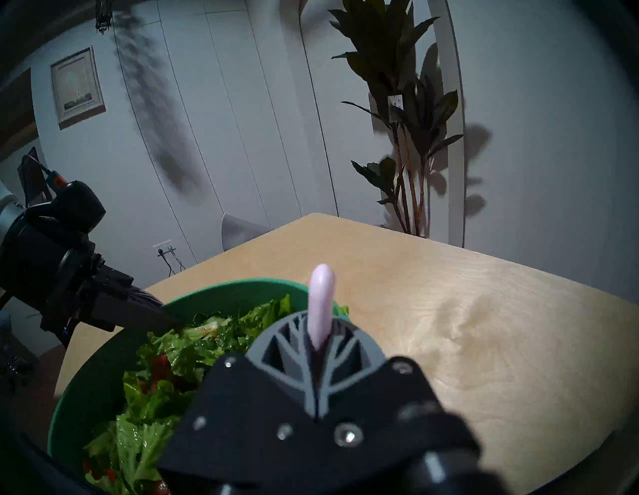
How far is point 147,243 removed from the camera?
6.439 ft

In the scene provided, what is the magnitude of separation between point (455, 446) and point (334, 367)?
4.1 centimetres

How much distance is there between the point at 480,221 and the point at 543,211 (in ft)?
1.18

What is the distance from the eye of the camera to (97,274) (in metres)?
0.19

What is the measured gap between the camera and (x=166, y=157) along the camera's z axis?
187.8cm

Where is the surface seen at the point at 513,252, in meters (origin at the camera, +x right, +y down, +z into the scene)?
(1.125, 0.026, 1.256)

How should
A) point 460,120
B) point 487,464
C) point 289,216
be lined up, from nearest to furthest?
point 487,464, point 460,120, point 289,216

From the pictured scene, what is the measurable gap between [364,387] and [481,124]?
151.8 cm

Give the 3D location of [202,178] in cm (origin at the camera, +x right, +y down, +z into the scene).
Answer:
(-100.2, -61.8, 207.6)

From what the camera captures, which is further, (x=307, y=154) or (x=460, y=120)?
(x=307, y=154)

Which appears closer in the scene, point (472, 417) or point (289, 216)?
point (472, 417)

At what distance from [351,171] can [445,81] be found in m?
1.10

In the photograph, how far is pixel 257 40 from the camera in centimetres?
195.2

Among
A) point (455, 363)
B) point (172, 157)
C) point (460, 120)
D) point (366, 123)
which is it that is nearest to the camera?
point (455, 363)

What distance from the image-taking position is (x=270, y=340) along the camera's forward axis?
0.09 meters

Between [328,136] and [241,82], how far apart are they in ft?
3.06

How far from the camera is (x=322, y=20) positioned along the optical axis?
1.58 m

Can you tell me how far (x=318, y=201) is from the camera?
2392 mm

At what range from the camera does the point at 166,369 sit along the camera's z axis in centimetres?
16.7

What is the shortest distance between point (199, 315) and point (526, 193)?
4.911 feet

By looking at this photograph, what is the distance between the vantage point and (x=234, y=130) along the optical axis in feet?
6.93

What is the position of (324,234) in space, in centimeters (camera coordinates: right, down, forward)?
(1.7, -2.7, 49.7)

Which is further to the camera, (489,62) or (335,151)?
(335,151)
